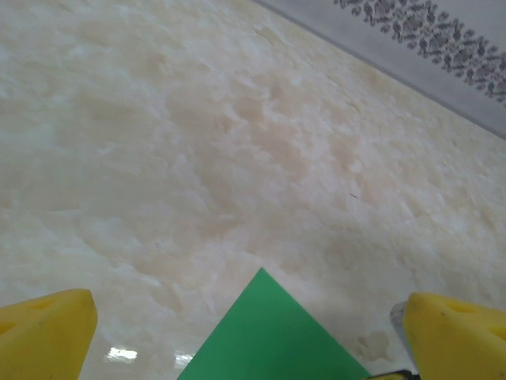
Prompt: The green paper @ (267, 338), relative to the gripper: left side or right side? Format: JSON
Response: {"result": "right"}

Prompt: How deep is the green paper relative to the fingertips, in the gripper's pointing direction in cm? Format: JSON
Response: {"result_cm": 11.0}

